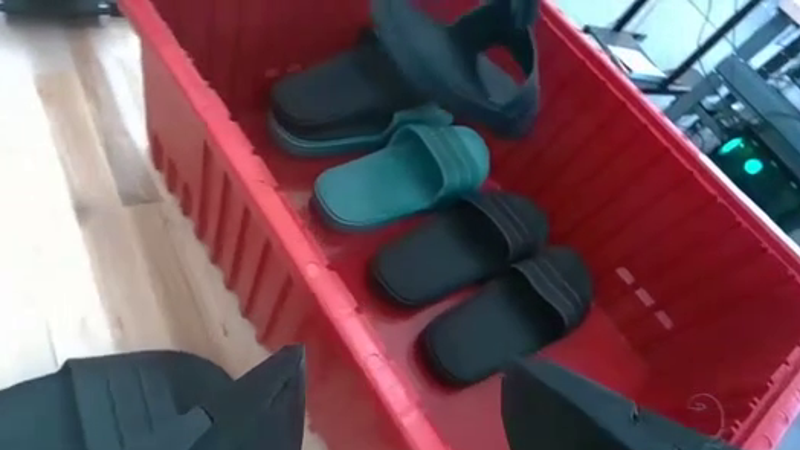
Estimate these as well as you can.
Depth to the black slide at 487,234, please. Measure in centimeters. ~55.9 centimeters
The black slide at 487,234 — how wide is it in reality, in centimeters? ~9.1 centimeters
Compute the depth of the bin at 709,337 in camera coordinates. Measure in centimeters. ~51.5 centimeters
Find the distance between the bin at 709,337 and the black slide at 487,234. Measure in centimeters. ~25.3 centimeters
